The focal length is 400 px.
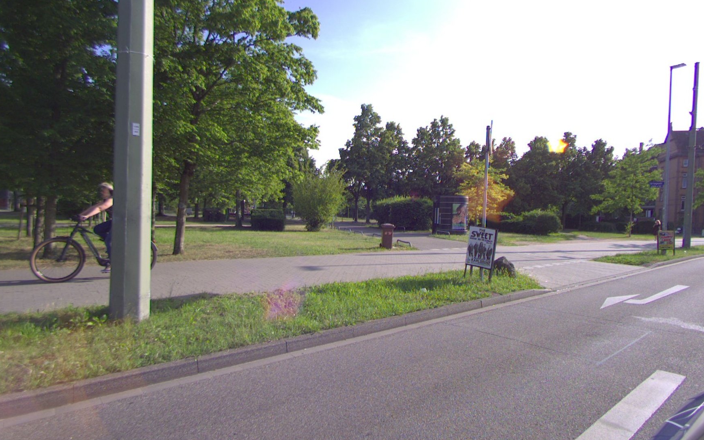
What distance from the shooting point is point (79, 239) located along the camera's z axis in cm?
682

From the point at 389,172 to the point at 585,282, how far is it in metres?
39.0

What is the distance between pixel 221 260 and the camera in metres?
9.86

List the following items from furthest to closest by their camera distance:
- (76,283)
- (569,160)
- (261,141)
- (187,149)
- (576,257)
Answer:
(569,160) → (576,257) → (261,141) → (187,149) → (76,283)

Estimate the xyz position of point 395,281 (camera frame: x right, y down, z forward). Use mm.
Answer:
(874, 1177, 8035)

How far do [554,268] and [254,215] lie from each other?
20.8m

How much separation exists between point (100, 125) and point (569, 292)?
19396mm

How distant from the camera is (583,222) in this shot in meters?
66.1

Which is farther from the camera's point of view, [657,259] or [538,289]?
[657,259]

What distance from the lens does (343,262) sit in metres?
10.7

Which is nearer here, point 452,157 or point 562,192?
point 452,157

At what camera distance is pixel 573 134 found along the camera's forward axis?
55.6 metres

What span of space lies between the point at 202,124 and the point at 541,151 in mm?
51760

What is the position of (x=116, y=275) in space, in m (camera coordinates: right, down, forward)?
(-2.82, 0.64, 4.86)

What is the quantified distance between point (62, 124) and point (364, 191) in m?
41.2

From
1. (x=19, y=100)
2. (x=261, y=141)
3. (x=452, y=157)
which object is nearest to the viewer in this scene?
(x=19, y=100)

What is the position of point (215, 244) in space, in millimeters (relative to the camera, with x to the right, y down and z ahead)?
(-4912, 857, 14474)

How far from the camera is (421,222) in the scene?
3244 cm

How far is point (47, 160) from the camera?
9.11 meters

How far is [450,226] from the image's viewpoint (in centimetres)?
2738

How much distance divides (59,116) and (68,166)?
1.29 meters

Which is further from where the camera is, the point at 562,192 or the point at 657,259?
the point at 562,192

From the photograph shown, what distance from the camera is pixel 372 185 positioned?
47038 mm
